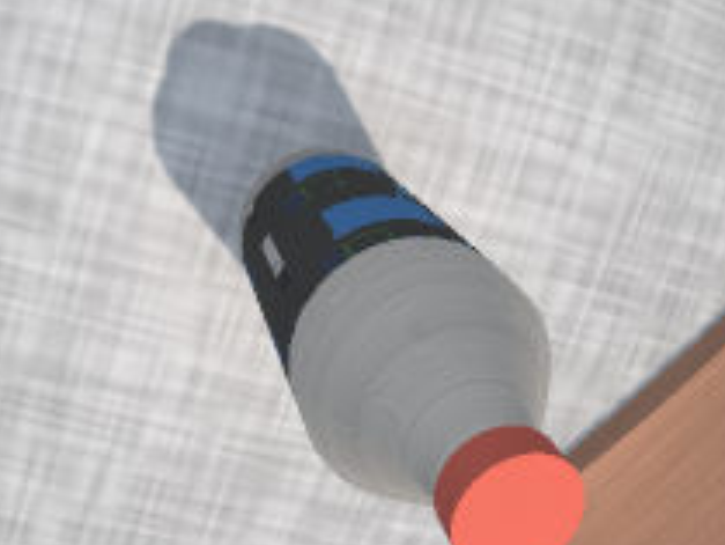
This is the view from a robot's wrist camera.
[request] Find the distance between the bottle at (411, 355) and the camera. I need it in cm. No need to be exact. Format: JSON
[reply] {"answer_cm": 23}
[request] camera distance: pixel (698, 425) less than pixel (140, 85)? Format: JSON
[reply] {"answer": false}
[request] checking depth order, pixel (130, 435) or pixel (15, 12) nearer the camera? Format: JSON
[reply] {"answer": "pixel (15, 12)"}
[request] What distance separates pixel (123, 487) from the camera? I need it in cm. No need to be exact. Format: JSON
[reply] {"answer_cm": 42}
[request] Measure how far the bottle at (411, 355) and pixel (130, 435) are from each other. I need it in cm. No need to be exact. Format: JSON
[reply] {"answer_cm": 22}
